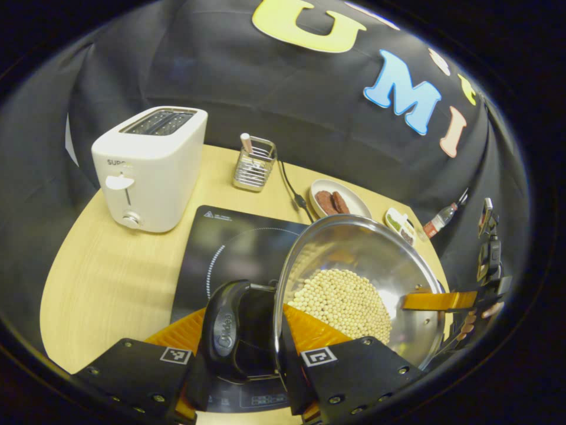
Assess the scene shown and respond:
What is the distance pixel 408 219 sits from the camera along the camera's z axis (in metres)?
0.772

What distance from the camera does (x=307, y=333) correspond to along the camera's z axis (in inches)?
3.62

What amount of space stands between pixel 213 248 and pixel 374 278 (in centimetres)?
25.0

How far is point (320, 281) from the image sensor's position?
215 millimetres

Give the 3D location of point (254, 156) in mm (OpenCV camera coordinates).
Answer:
(-56, -134, 375)

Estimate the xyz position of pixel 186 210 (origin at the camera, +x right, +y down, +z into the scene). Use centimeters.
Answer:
(-18.8, -0.6, 33.4)

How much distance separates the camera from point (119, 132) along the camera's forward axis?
0.551 feet

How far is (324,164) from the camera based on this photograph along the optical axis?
26.49 inches

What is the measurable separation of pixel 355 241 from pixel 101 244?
1.317 feet

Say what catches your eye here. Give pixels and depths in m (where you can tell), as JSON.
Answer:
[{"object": "wire holder", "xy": [254, 164]}, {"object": "white toaster", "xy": [149, 168], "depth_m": 0.170}, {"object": "pot", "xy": [361, 289], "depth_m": 0.232}, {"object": "induction cooktop", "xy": [232, 247], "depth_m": 0.264}]

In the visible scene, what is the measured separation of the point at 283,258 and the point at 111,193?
0.929 feet

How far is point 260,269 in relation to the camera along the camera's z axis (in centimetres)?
25.6

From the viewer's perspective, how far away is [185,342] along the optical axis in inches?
2.68

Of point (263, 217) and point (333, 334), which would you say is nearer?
point (333, 334)

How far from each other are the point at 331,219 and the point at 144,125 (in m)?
0.311

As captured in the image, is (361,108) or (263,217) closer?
(263,217)

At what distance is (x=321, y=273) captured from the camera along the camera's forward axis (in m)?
0.224

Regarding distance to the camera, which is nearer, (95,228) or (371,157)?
(95,228)
